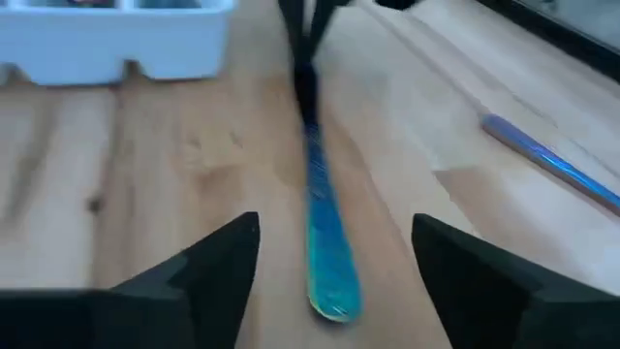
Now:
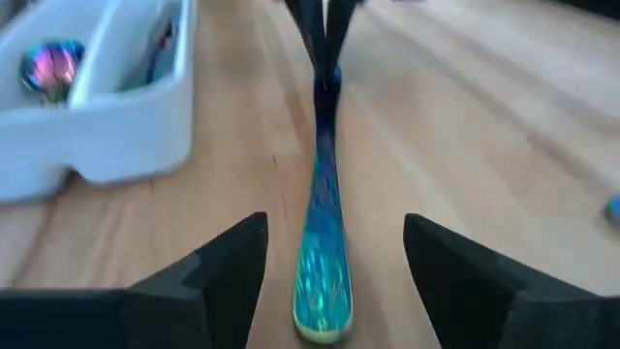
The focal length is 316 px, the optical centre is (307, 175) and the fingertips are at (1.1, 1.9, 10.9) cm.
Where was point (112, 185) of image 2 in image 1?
[161, 83]
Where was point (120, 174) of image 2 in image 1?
[172, 76]
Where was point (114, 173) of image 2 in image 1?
[168, 73]
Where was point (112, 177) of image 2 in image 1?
[166, 77]
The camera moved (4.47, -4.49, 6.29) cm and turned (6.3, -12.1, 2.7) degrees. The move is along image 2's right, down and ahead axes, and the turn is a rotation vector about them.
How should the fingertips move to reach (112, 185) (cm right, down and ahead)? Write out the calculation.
Same point in image 1: (161, 83)
Lens distortion: small
With the camera's turn undone = (161, 83) rotated by (-6.3, 12.1, -2.7) degrees = (235, 130)
Disparity in x = 235 − 112 = 123 px
Pixels from centre = 235 − 307 = -72 px
Depth = (focal length × move right − pixels from centre × move ahead) ÷ disparity = (316 × 4.47 − (-72) × 6.29) ÷ 123 = (1412.52 − (-452.88)) ÷ 123 = 1865.4 ÷ 123 = 15.2 cm
Right of the camera = (x − centre x) × depth ÷ focal length = (112 − 307) × 15.2 ÷ 316 = -9.4 cm
Down from the camera = (y − centre y) × depth ÷ focal length = (185 − 175) × 15.2 ÷ 316 = 0.5 cm
Offset = (right, down, depth) − fingertips = (-9.4, 0.5, 15.2) − (1.1, 1.9, 10.9) = (-10.5, -1.4, 4.3) cm
Between the fingers? no
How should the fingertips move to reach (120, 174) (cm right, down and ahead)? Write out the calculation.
Same point in image 1: (172, 76)
Lens distortion: small
With the camera's turn undone = (172, 76) rotated by (-6.3, 12.1, -2.7) degrees = (245, 122)
Disparity in x = 245 − 120 = 125 px
Pixels from centre = 245 − 307 = -62 px
Depth = (focal length × move right − pixels from centre × move ahead) ÷ disparity = (316 × 4.47 − (-62) × 6.29) ÷ 125 = (1412.52 − (-389.98)) ÷ 125 = 1802.5 ÷ 125 = 14.4 cm
Right of the camera = (x − centre x) × depth ÷ focal length = (120 − 307) × 14.4 ÷ 316 = -8.5 cm
Down from the camera = (y − centre y) × depth ÷ focal length = (174 − 175) × 14.4 ÷ 316 = 0.0 cm
Offset = (right, down, depth) − fingertips = (-8.5, 0.0, 14.4) − (1.1, 1.9, 10.9) = (-9.6, -1.9, 3.5) cm
Between the fingers? no
